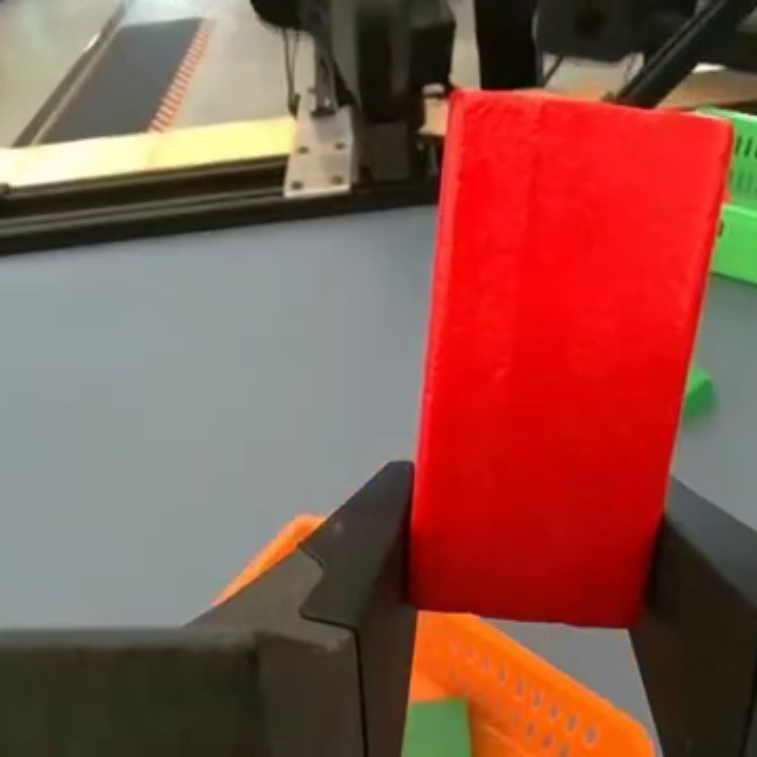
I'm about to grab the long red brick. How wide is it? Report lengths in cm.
3.0 cm
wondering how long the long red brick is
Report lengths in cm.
6.2 cm
